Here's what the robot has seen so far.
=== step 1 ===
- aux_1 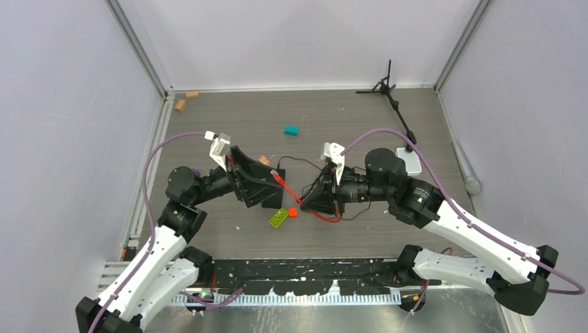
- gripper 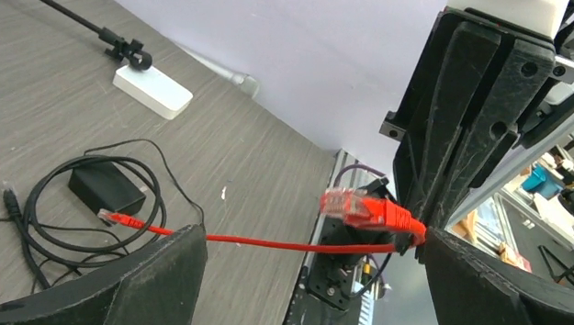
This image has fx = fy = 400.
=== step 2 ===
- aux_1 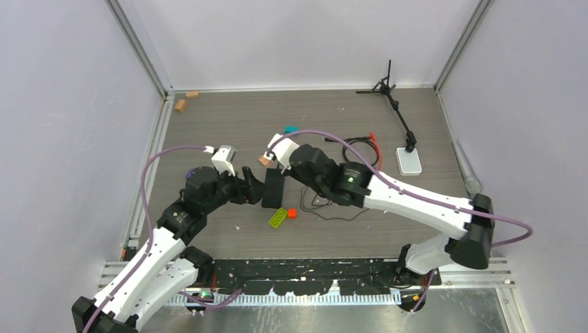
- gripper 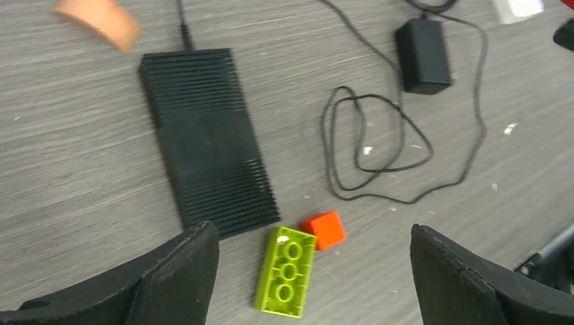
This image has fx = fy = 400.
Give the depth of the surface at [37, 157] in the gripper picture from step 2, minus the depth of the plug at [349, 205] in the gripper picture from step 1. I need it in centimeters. 14.3 centimetres
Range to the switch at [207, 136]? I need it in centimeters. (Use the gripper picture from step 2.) 29.0 centimetres
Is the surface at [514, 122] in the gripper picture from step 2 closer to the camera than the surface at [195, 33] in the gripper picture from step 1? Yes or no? yes
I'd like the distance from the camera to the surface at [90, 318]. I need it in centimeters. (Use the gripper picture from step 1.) 7.6 centimetres
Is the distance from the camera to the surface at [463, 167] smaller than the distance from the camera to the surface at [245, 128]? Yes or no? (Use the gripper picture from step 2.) no
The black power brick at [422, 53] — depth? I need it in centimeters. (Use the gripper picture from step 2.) 39.6 centimetres
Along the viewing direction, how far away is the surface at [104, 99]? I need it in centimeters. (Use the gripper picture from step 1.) 59.9 centimetres
